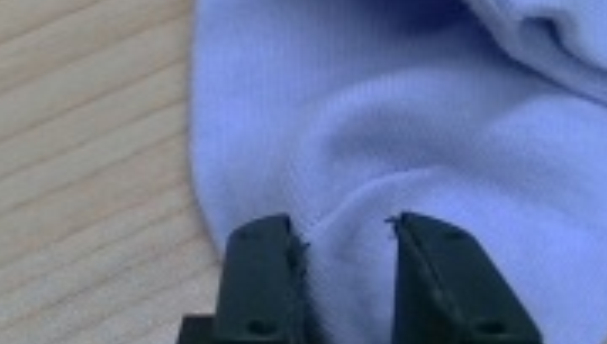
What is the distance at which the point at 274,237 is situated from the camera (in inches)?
3.40

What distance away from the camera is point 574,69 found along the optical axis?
0.11 metres

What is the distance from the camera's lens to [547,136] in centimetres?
10.6

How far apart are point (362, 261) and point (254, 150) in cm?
2.4

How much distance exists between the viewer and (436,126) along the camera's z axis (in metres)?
0.10

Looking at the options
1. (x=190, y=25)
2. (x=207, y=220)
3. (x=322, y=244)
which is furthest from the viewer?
(x=190, y=25)

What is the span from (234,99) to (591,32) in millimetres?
55

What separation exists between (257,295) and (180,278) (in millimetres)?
44

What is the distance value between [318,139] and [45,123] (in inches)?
2.17

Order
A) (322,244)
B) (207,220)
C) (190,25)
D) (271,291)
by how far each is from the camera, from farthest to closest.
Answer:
(190,25), (207,220), (322,244), (271,291)

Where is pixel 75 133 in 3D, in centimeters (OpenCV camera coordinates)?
(-4.0, -0.7, 12.8)

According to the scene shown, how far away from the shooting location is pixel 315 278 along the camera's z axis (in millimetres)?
95

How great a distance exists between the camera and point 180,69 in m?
0.14

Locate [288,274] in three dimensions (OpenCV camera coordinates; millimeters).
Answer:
(-2, 11, 79)

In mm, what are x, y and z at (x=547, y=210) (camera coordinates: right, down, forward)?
(34, 6, 105)

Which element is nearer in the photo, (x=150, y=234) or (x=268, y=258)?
(x=268, y=258)

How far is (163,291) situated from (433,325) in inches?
2.10

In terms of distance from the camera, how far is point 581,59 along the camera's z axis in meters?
0.11

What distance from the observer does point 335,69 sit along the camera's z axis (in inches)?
4.49

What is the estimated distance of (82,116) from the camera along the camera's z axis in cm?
13.0

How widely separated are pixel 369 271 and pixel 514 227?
0.074 ft

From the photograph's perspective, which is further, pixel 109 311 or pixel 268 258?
pixel 109 311

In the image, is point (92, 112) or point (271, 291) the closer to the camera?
point (271, 291)
